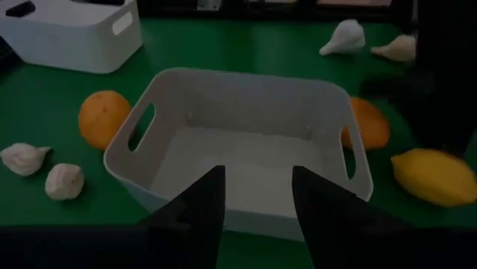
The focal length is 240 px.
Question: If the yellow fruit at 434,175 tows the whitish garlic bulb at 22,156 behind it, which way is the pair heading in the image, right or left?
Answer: Right

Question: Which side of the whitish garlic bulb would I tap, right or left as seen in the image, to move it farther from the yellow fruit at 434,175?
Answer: Right

